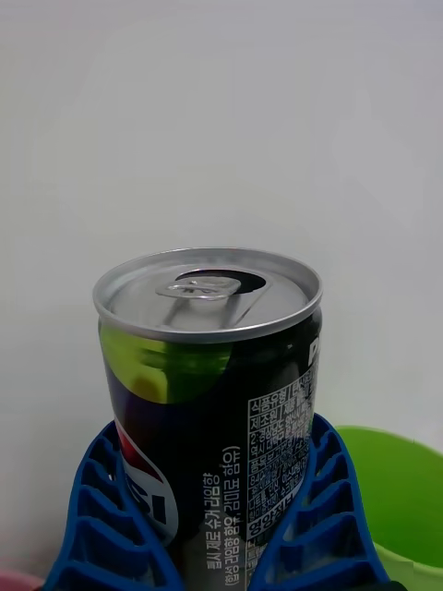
From this vantage point, how far off is the surface at x=296, y=124? (in cm) Tell me briefly.
Answer: About 27.2 centimetres from the camera.
Looking at this photo, would you say the surface at x=334, y=102 is nearer to the camera than the surface at x=401, y=338? (yes/no)
Answer: yes
I'm checking: the surface at x=22, y=125 further than 8.3 centimetres from the camera? (yes/no)
Answer: yes
